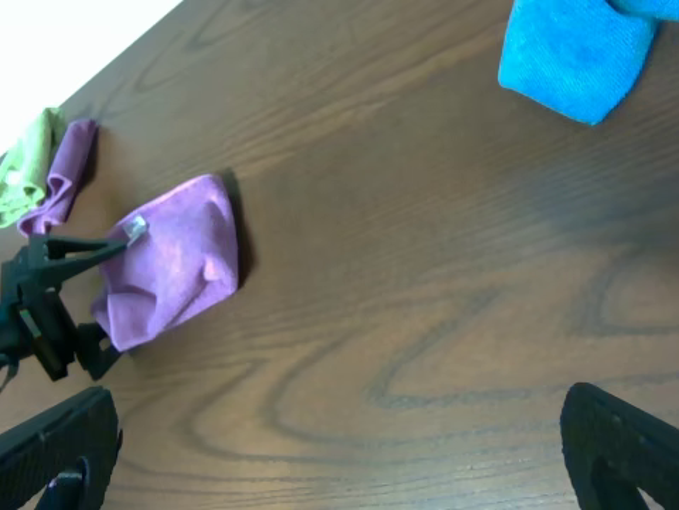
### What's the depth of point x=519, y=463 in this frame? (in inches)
Roughly 10 in.

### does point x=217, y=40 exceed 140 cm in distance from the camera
No.

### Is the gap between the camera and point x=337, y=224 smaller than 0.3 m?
No.

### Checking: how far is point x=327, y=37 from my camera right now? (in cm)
Roughly 45 cm.

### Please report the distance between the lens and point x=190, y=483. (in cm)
Roughly 38 cm.

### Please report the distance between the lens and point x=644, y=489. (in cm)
Roughly 7 cm.

